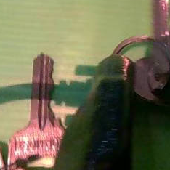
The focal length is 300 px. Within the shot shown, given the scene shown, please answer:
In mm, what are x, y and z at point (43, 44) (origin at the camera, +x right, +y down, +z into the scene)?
(-16, -16, 121)

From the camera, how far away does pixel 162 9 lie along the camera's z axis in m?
0.112

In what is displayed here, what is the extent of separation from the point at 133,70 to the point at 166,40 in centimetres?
2.2

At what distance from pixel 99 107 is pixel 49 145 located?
0.039 meters

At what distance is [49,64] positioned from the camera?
4.60 inches

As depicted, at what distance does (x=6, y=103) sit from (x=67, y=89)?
23mm

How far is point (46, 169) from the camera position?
0.104m

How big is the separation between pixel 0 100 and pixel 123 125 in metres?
0.064

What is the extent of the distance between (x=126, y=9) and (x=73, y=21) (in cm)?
2.2

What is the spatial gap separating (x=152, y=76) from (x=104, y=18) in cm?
3.1

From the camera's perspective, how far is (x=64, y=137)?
7.8 cm

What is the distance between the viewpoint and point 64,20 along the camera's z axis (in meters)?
0.122

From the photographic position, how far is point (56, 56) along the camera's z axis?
119 millimetres

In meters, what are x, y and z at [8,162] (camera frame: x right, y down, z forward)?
(-0.025, 0.025, 0.105)

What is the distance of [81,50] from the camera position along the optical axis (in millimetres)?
117

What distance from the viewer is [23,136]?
0.106m

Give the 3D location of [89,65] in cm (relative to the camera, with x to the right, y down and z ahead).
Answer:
(0.2, -0.8, 11.5)

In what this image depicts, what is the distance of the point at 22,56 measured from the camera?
0.121 m
